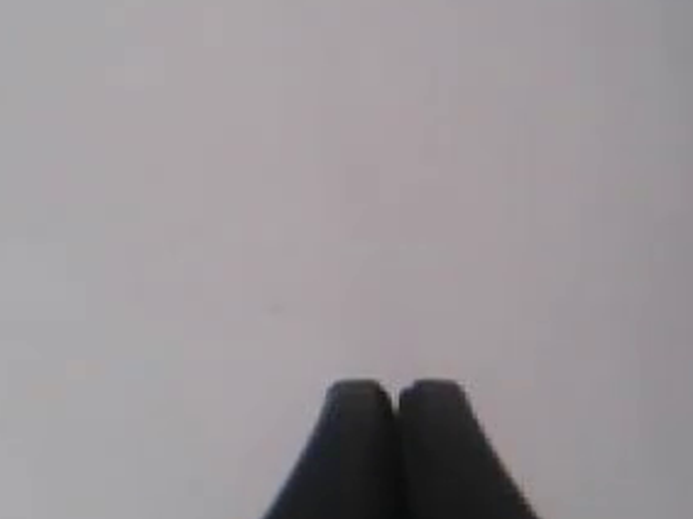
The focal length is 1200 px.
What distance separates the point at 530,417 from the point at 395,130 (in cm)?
7.9

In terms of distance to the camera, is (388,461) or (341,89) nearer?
(388,461)

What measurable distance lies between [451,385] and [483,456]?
7.99 inches

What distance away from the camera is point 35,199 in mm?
301

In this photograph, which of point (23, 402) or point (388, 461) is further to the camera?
point (23, 402)

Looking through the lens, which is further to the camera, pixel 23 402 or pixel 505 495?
pixel 23 402

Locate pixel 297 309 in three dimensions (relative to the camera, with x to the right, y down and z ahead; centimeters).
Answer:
(-1.2, 1.2, 30.3)

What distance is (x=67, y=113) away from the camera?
0.30m

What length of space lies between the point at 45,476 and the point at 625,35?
7.21 inches

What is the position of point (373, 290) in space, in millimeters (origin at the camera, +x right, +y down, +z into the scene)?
(7, 8, 304)

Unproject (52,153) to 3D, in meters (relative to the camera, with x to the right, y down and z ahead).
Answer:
(-0.073, -0.027, 0.302)

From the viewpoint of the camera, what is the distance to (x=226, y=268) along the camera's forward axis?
11.93 inches

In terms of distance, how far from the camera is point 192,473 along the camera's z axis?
300mm

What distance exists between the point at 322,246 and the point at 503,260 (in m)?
0.05

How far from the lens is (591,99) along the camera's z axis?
311 millimetres

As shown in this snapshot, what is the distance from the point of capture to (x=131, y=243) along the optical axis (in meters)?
0.30

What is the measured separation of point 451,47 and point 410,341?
76 millimetres

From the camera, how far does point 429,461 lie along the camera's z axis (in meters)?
0.10

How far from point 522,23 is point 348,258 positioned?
0.08m

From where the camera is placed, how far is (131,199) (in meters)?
0.30

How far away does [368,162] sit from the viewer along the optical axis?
0.31 m
